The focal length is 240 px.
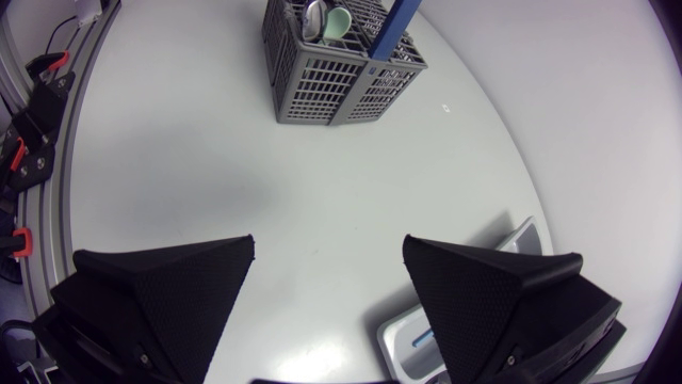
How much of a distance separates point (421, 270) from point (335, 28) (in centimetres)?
19.8

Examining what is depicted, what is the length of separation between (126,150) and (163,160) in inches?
2.15

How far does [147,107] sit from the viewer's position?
22.5cm

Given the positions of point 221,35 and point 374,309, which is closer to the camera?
point 374,309

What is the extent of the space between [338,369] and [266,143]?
0.843 feet

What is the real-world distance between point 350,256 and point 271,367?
5.62 inches

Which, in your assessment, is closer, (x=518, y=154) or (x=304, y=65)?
(x=304, y=65)

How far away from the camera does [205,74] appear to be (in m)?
0.27

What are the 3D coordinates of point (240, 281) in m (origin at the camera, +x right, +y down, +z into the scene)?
(-0.038, 0.042, 0.089)

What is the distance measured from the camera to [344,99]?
0.25 m

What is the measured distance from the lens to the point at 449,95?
457mm

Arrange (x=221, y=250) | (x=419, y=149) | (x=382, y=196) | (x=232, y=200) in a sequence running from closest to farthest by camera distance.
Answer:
(x=221, y=250)
(x=232, y=200)
(x=382, y=196)
(x=419, y=149)

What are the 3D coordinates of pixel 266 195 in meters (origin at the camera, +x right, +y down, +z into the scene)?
(-0.066, 0.016, 0.241)

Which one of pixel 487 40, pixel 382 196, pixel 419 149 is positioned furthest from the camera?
pixel 487 40

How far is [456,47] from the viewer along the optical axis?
0.60m

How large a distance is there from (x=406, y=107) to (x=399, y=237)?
0.22 metres

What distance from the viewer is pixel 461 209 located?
13.13 inches

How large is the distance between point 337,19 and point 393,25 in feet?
0.16

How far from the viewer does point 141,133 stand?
0.694 feet

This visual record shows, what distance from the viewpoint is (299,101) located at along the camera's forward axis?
244mm

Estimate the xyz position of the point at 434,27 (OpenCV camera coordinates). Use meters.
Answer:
(0.344, -0.509, 0.639)

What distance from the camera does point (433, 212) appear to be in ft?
1.01
